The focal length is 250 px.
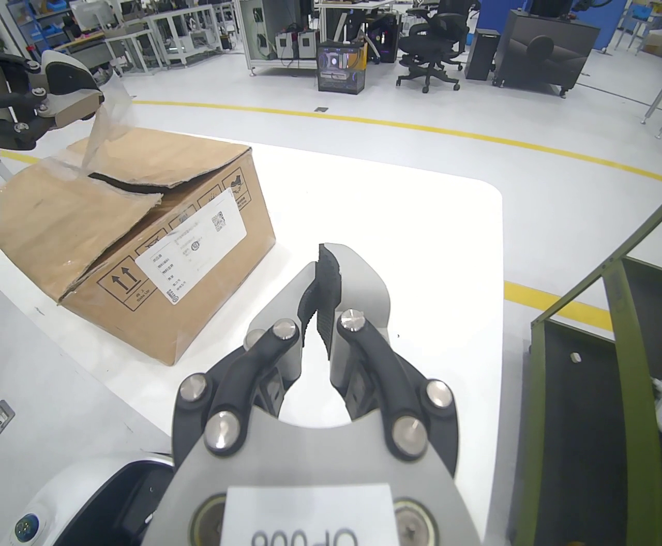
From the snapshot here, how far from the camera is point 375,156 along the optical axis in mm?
1748

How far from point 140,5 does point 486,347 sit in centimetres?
587.9

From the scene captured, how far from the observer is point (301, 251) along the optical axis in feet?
1.34

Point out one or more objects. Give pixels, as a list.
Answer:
- clear tape strip [105,122]

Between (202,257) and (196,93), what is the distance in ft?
11.54

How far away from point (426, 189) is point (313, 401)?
0.43 meters

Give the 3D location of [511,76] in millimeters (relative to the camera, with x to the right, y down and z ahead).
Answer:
(2069, -2066, 2476)

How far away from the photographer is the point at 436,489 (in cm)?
5.1

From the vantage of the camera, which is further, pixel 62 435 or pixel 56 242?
pixel 62 435

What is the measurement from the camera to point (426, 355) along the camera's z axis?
29.0 cm

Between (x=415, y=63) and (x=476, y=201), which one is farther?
(x=415, y=63)

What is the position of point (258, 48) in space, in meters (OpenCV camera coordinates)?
(-0.785, -2.684, 2.914)

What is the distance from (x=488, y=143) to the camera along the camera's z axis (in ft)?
5.87

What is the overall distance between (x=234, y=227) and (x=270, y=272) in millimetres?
95

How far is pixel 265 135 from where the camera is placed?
2.04 metres

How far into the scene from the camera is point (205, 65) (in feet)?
11.93

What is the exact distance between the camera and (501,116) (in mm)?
2095

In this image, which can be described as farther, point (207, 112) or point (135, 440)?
point (207, 112)
